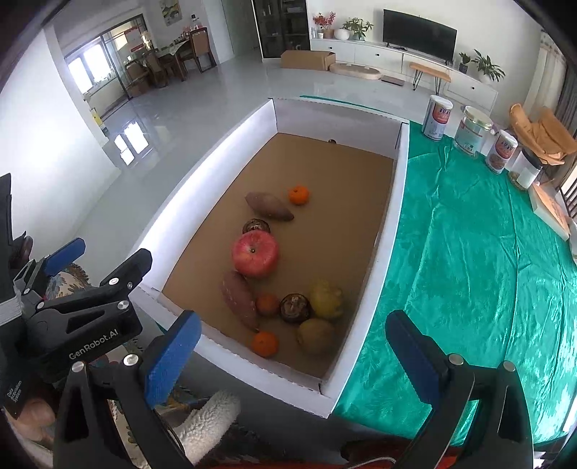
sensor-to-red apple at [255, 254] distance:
29.0 cm
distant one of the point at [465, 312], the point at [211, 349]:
the point at [465, 312]
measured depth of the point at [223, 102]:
182.5 cm
